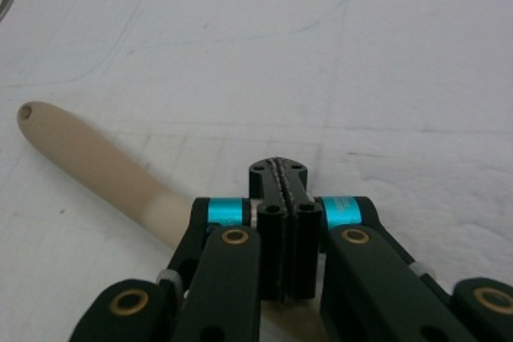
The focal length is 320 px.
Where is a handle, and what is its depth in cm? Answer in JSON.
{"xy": [67, 141], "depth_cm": 13.3}
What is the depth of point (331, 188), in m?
0.109
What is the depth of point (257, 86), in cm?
14.1
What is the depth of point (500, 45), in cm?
11.5
